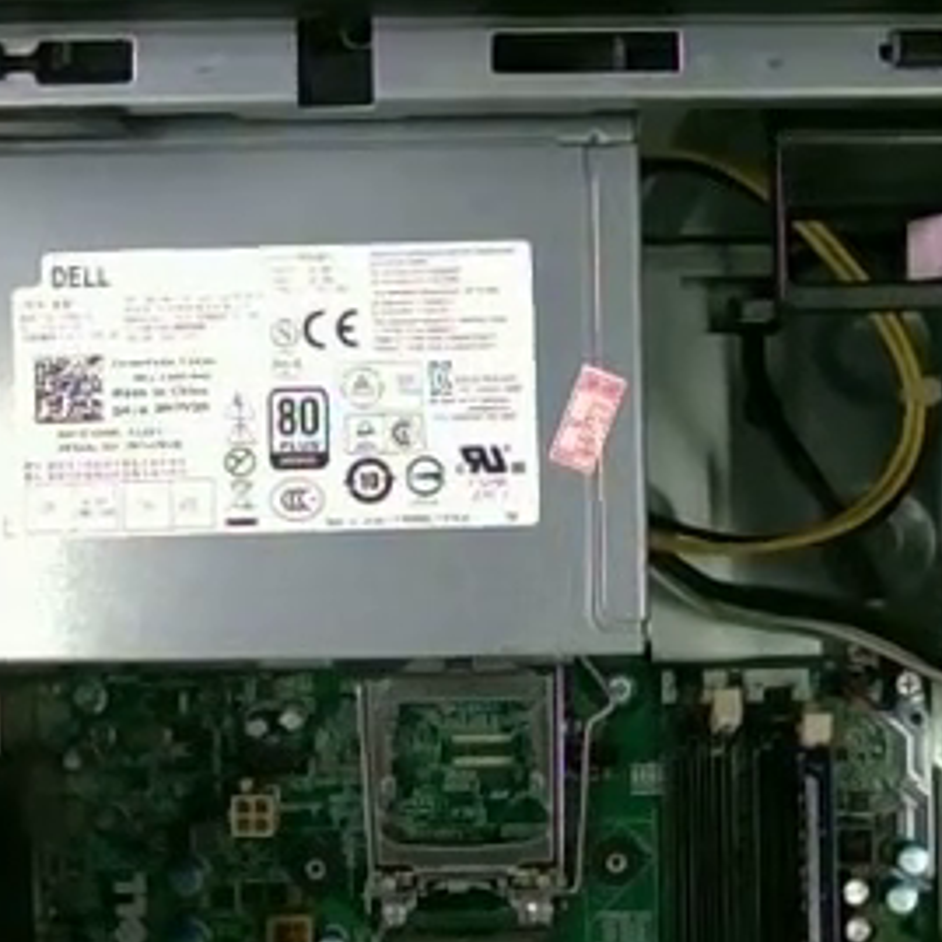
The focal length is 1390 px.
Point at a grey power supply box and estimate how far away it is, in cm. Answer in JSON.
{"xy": [225, 390], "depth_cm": 20.6}
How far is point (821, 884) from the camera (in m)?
0.320
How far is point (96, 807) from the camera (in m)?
0.345
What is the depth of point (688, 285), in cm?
36.0
